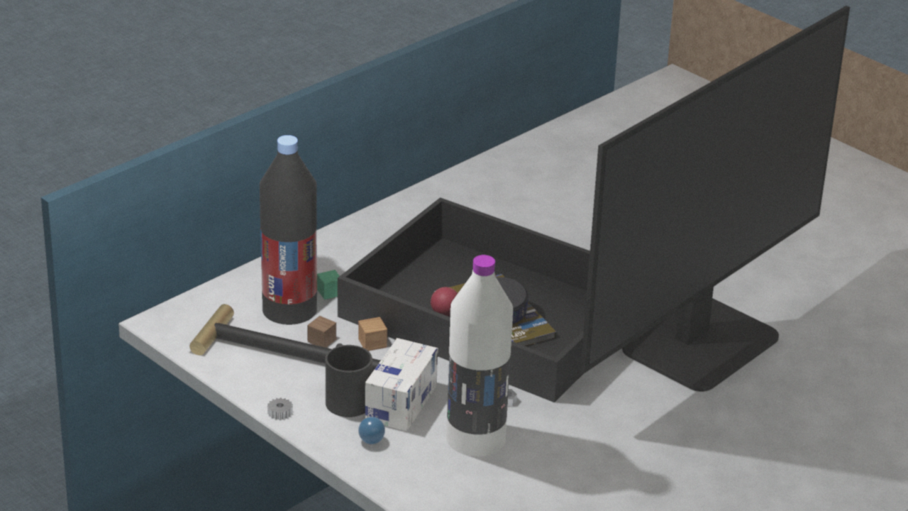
Euclidean the spot at (722, 169)–the monitor located at (709, 208):
0.06 m
measured depth of the monitor located at (709, 208):
3.17 m
real distance the block located at (372, 333) to the gear located at (279, 409):
0.22 m
depth to the spot at (285, 224):
3.24 m
estimated 3D distance, the spot at (789, 67) to the spot at (329, 363):
0.82 m
